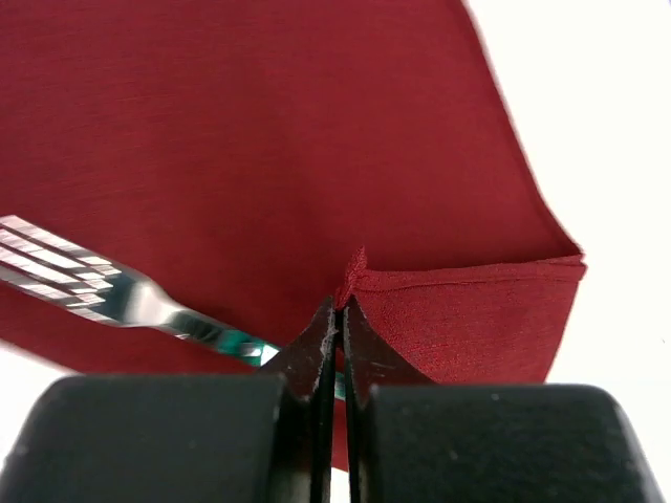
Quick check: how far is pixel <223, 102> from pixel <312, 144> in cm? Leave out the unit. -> 5.4
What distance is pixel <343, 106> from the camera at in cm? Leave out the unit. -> 25.6
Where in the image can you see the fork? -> <73, 275>
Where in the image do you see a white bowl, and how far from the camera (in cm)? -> white bowl not visible
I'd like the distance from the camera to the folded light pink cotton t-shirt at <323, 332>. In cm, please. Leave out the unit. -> not visible
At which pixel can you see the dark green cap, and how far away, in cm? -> not visible
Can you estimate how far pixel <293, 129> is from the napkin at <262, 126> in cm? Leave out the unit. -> 1.8
